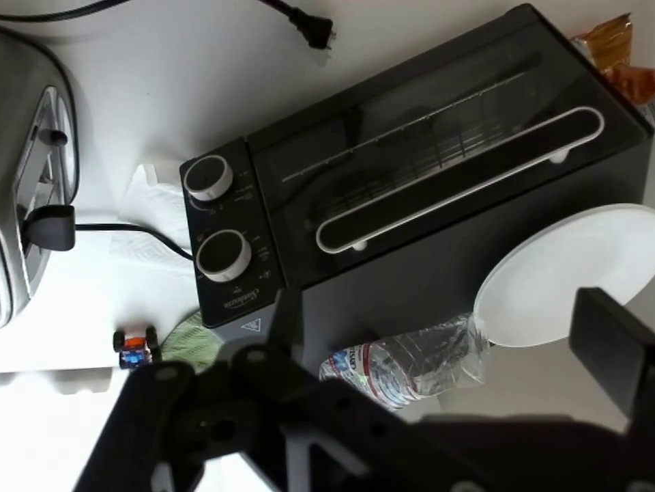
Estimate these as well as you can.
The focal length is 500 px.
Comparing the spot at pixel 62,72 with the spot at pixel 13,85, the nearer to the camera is the spot at pixel 13,85.
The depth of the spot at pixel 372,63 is 49 centimeters.
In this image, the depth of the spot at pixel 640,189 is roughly 38 centimeters.
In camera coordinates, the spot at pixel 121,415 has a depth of 10 centimeters.
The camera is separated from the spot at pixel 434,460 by 7 centimeters.
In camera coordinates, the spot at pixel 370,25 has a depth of 46 centimeters.
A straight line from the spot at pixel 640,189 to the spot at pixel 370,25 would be 27 centimeters long.
